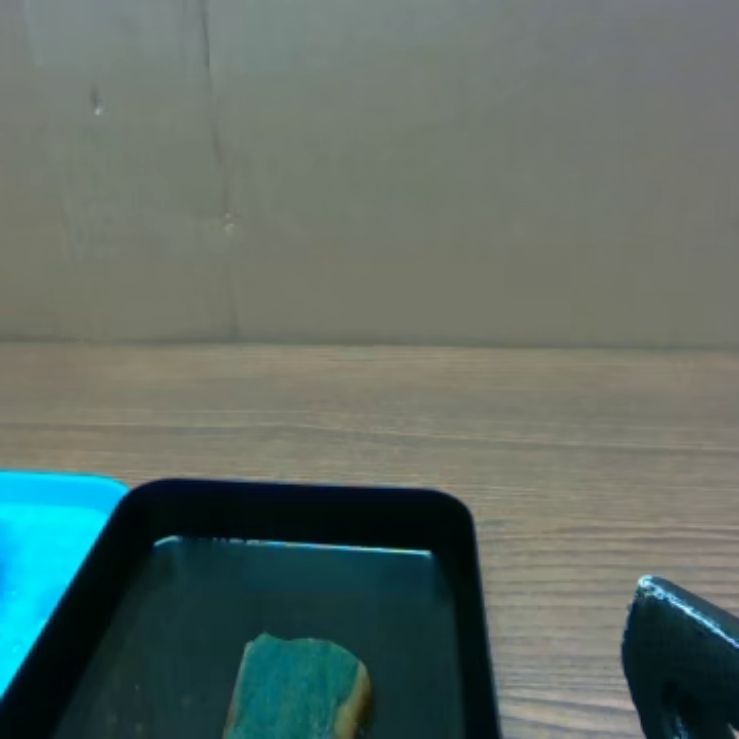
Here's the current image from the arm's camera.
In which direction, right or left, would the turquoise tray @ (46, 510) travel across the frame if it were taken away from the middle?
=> left
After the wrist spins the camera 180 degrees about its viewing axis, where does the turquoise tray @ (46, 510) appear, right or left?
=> right
